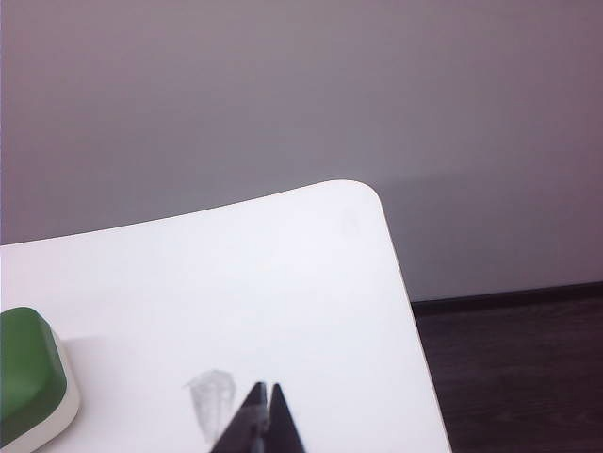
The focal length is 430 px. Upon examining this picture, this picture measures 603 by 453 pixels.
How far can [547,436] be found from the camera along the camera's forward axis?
99.3 centimetres

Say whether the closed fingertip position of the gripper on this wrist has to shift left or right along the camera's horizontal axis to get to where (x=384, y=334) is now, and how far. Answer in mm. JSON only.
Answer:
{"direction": "right", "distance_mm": 67}

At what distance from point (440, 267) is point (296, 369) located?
811 millimetres

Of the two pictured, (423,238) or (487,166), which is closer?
(487,166)

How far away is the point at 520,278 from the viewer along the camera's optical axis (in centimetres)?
108.6

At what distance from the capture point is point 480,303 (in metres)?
1.239

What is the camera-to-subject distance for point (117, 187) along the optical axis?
2.813 ft

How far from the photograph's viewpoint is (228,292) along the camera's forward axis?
38.2 cm

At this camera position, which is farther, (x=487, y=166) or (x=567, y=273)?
(x=567, y=273)

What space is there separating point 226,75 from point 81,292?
17.27 inches

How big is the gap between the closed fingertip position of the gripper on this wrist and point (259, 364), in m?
0.236

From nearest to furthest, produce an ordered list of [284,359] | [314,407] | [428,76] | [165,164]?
[314,407] → [284,359] → [428,76] → [165,164]

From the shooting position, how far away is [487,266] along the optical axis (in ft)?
3.458

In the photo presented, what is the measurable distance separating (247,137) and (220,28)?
0.189 meters

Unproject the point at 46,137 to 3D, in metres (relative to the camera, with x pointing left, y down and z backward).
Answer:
(0.473, -0.159, -0.782)

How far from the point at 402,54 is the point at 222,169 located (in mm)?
384

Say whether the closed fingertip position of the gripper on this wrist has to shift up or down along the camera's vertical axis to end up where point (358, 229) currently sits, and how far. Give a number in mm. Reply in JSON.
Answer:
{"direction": "up", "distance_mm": 33}

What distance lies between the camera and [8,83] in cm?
71.4

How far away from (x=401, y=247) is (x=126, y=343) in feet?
2.435

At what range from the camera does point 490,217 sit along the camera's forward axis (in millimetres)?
945

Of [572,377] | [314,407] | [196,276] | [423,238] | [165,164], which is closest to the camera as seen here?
[314,407]

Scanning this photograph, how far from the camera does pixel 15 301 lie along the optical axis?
1.375 ft

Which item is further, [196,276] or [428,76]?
[428,76]

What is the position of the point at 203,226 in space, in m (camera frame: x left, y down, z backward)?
(0.112, 0.001, -0.461)

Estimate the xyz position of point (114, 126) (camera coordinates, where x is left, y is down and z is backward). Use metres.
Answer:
(0.344, -0.175, -0.769)

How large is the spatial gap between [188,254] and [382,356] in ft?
0.723

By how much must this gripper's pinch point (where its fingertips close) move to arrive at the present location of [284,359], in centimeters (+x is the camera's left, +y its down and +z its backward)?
(0.8, 6.3, -22.4)
